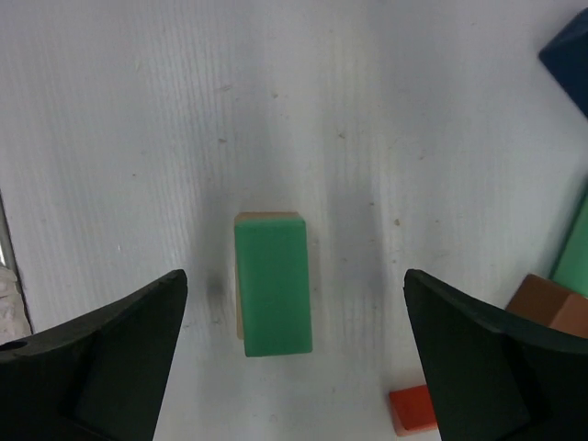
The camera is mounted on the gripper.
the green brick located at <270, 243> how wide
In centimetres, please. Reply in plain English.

Just about 2.9 centimeters.

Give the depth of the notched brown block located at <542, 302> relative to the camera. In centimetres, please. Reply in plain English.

About 16.7 centimeters from the camera.

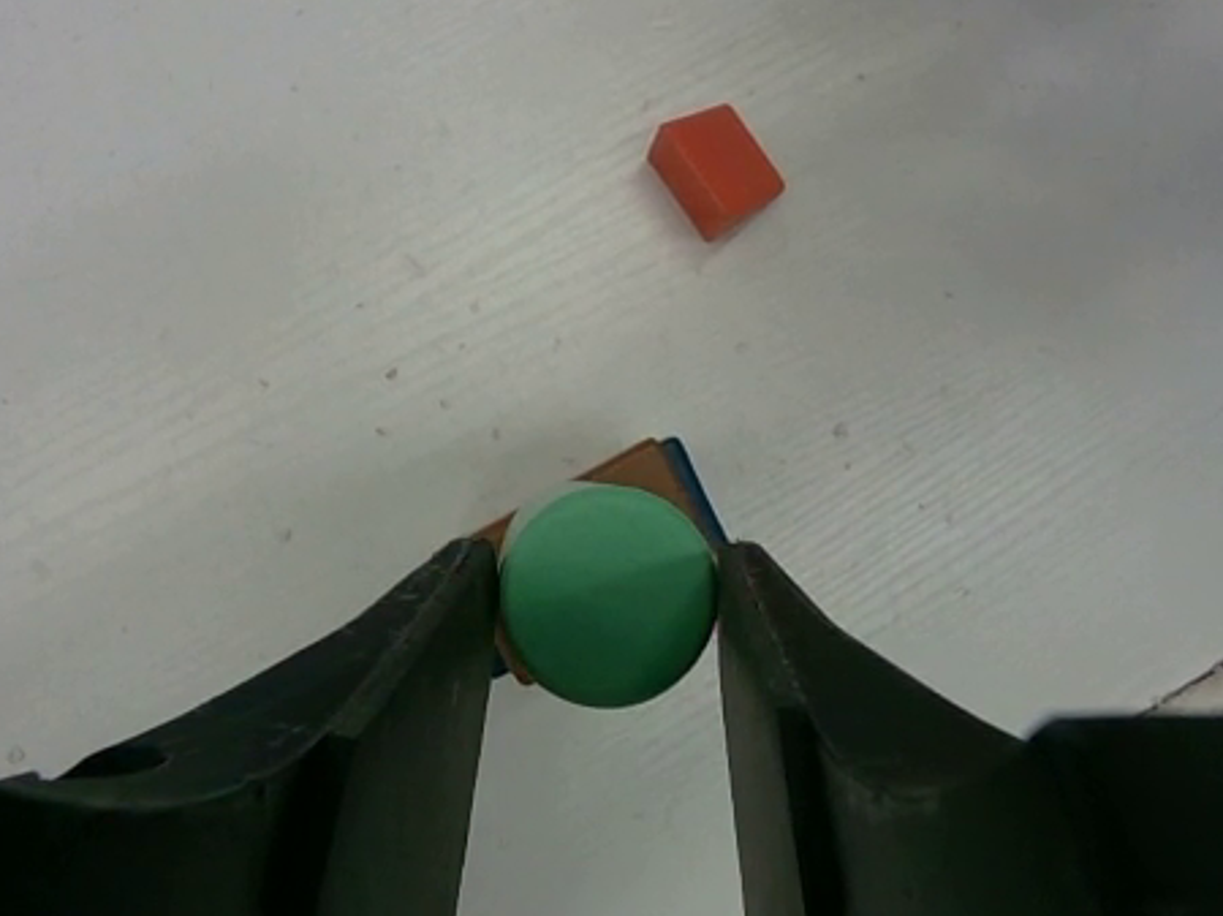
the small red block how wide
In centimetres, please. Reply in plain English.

Just about 2.7 centimeters.

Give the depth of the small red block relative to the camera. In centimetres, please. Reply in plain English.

About 27.0 centimeters from the camera.

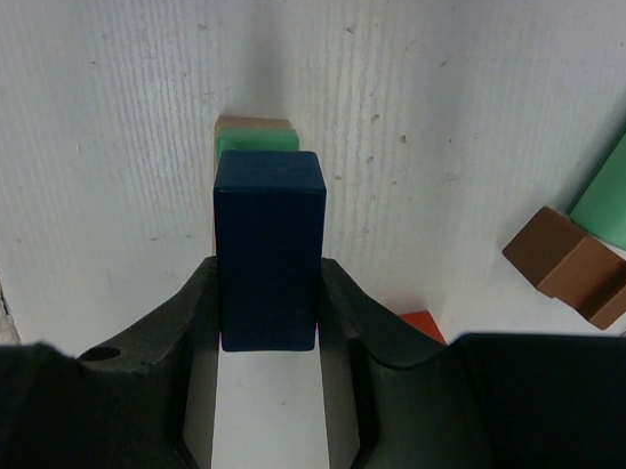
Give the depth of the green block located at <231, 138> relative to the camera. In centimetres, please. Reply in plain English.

About 15.9 centimeters from the camera.

